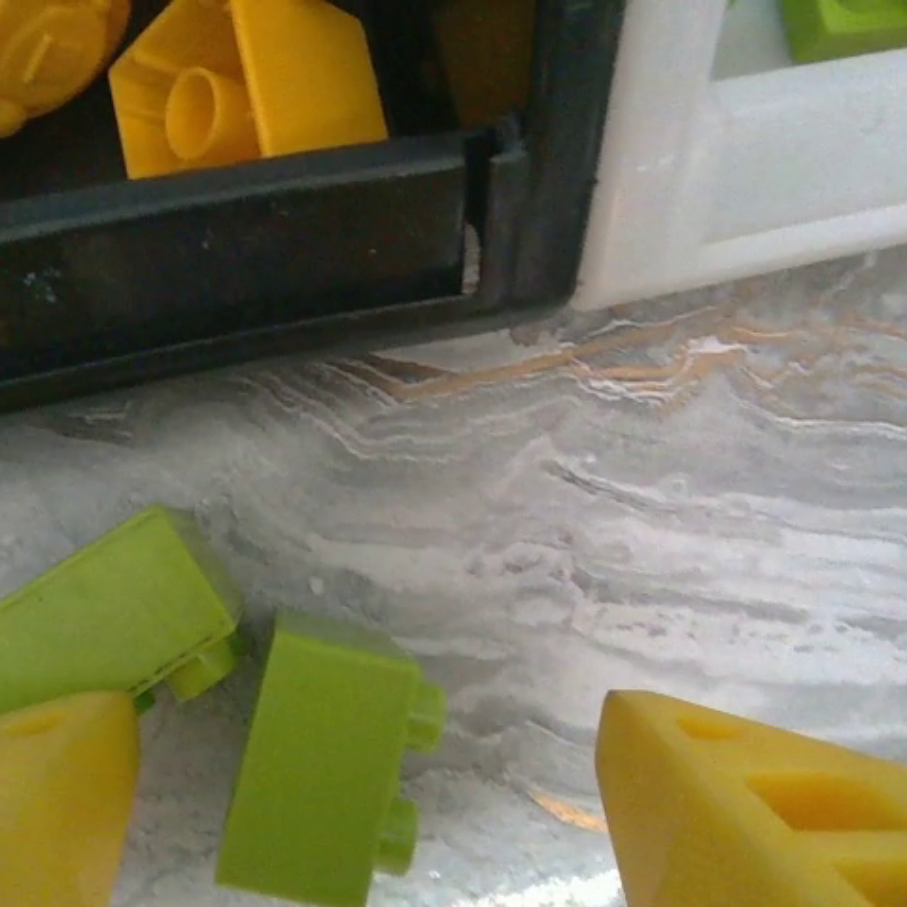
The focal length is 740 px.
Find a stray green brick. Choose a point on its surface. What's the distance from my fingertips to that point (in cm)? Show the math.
Where the fingertips would meet: pixel (365, 733), depth ≈ 9.3 cm
Stray green brick: pixel (318, 817), depth ≈ 9.2 cm
Forward = object depth - fingertip depth = 9.2 - 9.3 = -0.1 cm
Right of the fingertips ≈ -0.6 cm
Down from the fingertips ≈ 1.0 cm
Total distance = sqrt(forward^2 + right^2 + down^2) = sqrt((-0.1)^2 + (-0.6)^2 + 1.0^2) = 1.2 cm
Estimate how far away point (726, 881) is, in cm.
6.2
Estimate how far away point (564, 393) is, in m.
0.133
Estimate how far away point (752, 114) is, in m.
0.091
